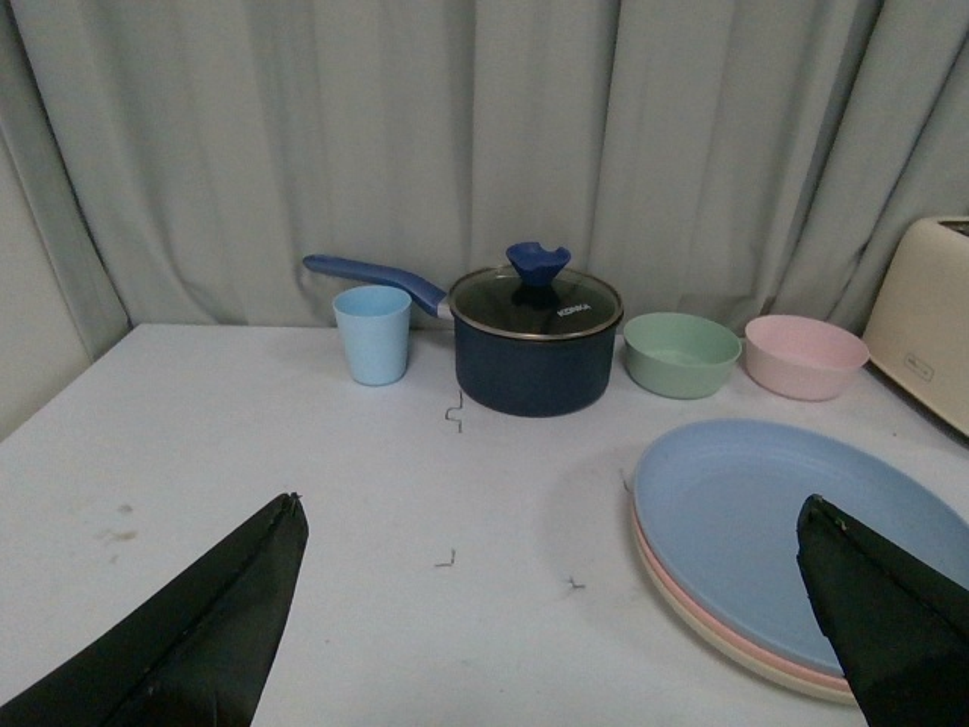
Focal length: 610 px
left or right from the jaws to the blue plate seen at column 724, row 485	Right
estimated depth of the blue plate	47.4 centimetres
